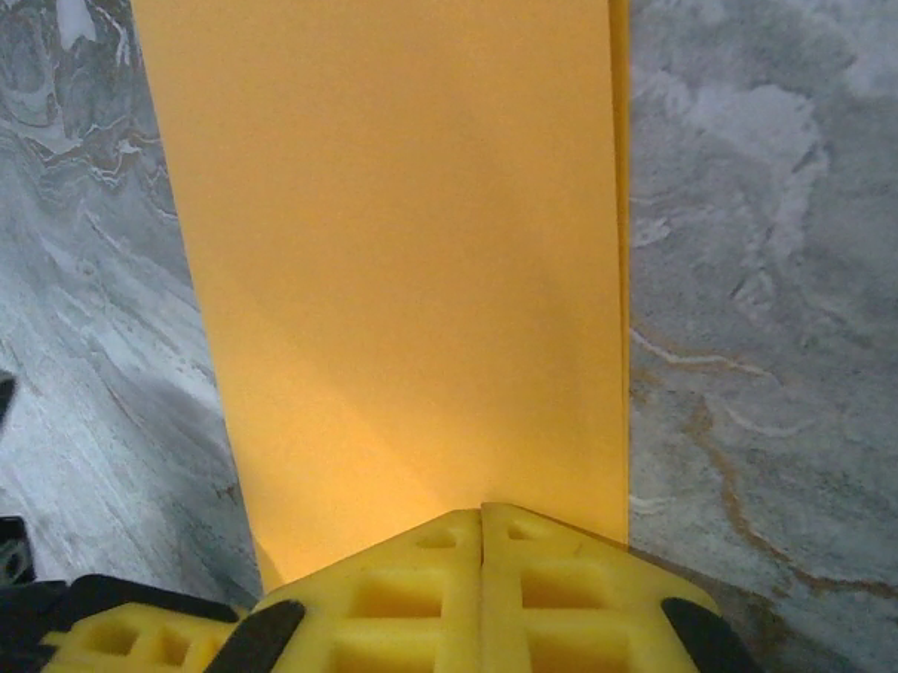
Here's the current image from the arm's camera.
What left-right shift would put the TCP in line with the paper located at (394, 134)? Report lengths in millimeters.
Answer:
13 millimeters to the left
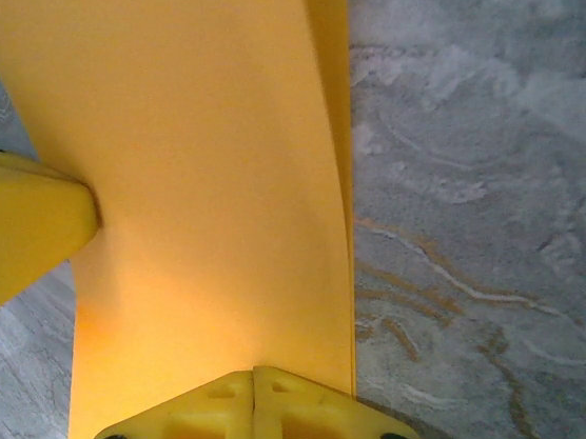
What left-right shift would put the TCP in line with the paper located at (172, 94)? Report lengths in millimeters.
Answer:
17 millimeters to the left
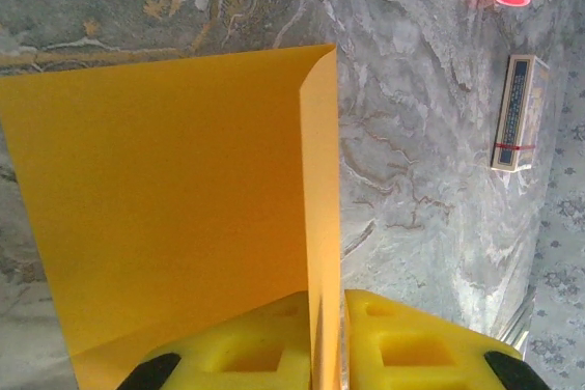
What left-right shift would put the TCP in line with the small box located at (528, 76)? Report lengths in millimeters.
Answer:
149 millimeters to the right
